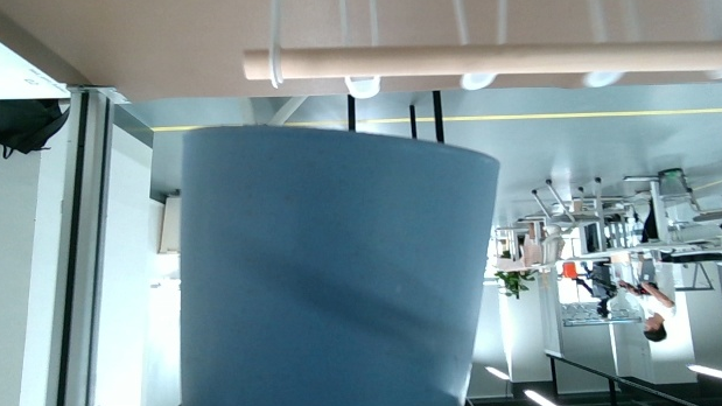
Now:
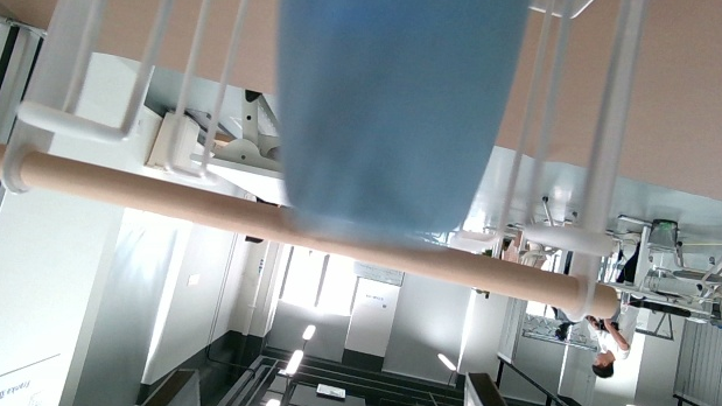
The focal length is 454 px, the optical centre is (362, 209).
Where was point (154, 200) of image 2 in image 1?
[386, 58]
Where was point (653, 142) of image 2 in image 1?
[677, 32]
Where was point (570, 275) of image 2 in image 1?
[712, 43]
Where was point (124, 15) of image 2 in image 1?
[198, 41]
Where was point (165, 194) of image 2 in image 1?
[393, 52]
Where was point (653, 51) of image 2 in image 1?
out of view
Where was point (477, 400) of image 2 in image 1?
on the gripper
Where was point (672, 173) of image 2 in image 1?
hidden
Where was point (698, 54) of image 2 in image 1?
out of view
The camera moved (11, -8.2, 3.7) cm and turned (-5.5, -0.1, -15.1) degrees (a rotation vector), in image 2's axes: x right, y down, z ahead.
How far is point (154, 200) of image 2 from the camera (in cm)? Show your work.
In image 1: (386, 58)
Lens distortion: small
With the camera's turn undone = (386, 58) rotated by (5.5, 0.1, 15.1) degrees = (433, 21)
Shift in x = 433 - 154 = 279 px
Pixels from centre = 433 - 362 = 71 px
Depth = (focal length * move right - pixels from centre * move ahead) / shift = (454 * 11 - 71 * 3.7) / 279 = (4994 - 262.7) / 279 = 4731.3 / 279 = 17.0 cm
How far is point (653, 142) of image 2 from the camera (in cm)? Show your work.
In image 1: (677, 32)
Lens distortion: small
With the camera's turn undone = (677, 32) rotated by (5.5, 0.1, 15.1) degrees = (731, 73)
Shift in x = 731 - 653 = 78 px
Pixels from centre = 731 - 362 = 369 px
Depth = (focal length * move right - pixels from centre * move ahead) / shift = (454 * 11 - 369 * 3.7) / 78 = (4994 - 1365.3) / 78 = 3628.7 / 78 = 46.5 cm
